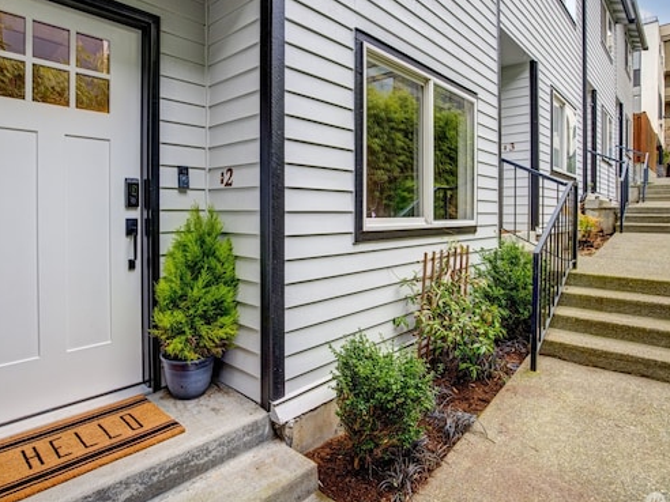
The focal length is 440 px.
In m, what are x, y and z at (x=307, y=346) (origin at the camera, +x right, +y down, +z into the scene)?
(-0.17, 0.57, 2.64)

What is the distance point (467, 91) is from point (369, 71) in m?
1.61

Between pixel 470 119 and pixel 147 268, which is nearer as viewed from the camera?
pixel 147 268

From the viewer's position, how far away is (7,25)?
2.05 m

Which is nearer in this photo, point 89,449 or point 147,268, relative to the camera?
point 89,449

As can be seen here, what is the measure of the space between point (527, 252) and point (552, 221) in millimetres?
815

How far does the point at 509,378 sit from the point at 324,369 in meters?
1.68

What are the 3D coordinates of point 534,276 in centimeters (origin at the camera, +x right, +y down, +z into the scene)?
(160, 20, 363)

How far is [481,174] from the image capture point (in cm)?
462

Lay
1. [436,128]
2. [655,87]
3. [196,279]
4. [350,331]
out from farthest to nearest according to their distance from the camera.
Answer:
[655,87] > [436,128] > [350,331] > [196,279]

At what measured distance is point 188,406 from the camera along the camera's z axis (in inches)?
95.5

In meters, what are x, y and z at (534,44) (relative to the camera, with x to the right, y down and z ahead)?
(2.64, -2.76, 5.90)

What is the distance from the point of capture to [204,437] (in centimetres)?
213

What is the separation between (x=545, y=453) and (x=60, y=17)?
11.8 feet

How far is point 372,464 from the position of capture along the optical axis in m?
2.40

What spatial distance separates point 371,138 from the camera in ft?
10.5

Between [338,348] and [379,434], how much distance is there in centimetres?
69

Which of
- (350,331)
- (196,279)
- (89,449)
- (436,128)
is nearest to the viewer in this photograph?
(89,449)

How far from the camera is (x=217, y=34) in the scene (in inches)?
105

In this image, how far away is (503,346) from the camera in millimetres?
4194

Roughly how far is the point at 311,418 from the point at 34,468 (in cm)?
137

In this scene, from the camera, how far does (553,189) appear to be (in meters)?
6.79
